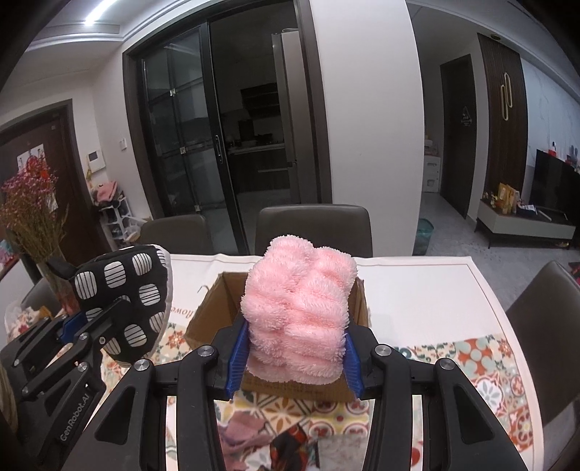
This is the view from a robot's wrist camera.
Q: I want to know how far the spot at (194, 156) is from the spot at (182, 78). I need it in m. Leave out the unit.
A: 0.66
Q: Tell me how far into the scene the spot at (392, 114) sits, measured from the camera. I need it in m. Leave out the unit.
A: 1.01
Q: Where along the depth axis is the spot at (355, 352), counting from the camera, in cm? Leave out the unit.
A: 8
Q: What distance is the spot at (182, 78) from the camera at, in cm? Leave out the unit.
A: 113
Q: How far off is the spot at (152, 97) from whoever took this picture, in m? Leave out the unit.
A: 1.23
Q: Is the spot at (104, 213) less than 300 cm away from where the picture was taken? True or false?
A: true
